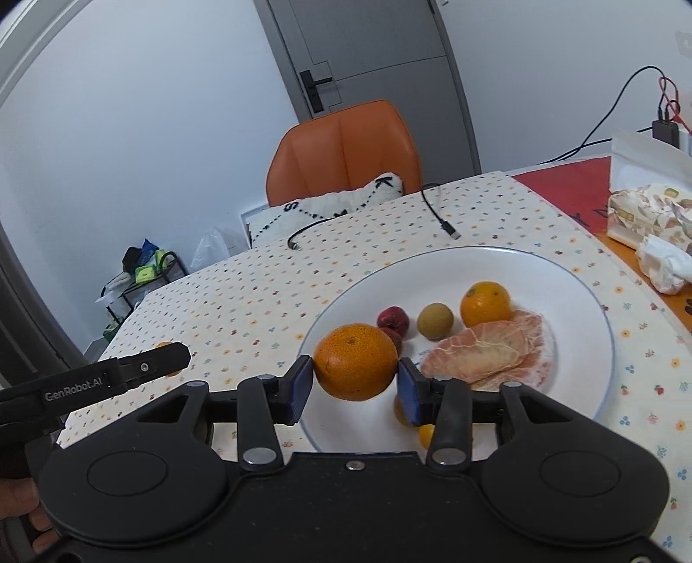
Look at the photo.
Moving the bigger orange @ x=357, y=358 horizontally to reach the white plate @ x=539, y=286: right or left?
right
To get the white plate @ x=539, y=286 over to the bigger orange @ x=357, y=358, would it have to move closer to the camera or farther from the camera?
closer
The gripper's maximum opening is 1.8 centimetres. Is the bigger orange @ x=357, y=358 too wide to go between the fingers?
yes
